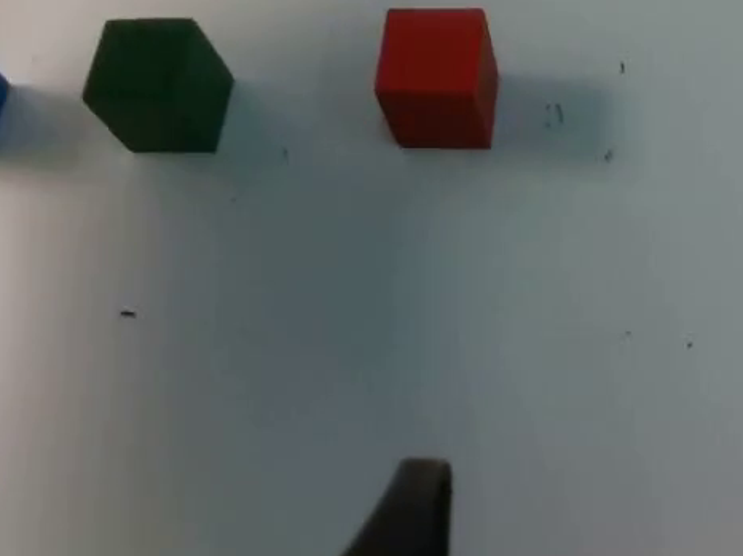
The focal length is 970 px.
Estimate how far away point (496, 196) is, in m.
0.485
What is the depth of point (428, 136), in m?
0.490
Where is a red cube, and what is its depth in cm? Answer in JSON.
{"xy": [436, 86], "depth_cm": 45.7}
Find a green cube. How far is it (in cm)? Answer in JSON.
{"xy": [160, 83], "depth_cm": 48.2}
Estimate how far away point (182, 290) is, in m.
0.489
